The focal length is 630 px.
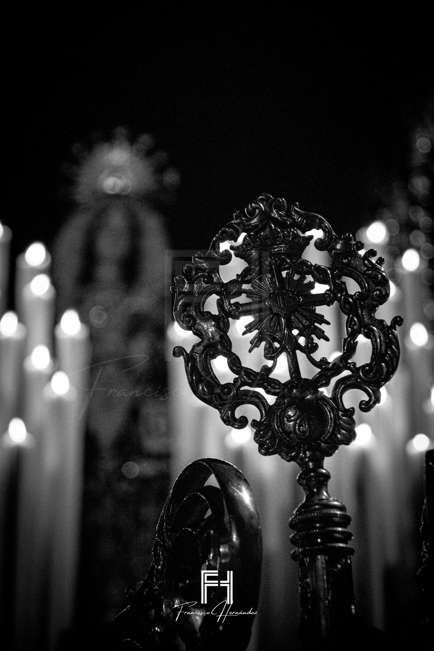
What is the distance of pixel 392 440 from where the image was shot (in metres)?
2.57

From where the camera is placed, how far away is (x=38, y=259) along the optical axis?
2695 mm

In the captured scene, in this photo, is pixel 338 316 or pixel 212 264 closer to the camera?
pixel 212 264

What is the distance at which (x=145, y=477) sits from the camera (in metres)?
2.39

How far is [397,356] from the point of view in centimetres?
52

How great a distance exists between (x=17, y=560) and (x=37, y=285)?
1104 millimetres

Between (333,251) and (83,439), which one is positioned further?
(83,439)

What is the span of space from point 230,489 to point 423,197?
2544 mm

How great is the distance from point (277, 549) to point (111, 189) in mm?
1708

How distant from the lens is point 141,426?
8.23 feet

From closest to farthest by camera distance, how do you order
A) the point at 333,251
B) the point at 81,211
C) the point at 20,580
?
the point at 333,251, the point at 20,580, the point at 81,211

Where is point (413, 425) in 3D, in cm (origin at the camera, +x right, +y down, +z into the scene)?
(81, 41, 259)

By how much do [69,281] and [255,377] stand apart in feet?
7.62

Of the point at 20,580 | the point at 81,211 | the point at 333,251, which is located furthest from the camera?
the point at 81,211

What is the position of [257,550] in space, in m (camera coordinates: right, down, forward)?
(0.03, 0.15, 0.42)

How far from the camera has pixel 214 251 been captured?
0.58 m

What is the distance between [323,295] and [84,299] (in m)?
2.25

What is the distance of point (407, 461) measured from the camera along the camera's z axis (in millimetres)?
2520

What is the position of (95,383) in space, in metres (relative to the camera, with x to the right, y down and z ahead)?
(-0.48, 0.23, 2.48)

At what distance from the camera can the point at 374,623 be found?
2.17m

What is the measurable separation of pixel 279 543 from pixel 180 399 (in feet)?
2.24

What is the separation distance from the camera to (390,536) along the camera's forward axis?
2.39 meters

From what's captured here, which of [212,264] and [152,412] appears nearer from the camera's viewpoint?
[212,264]
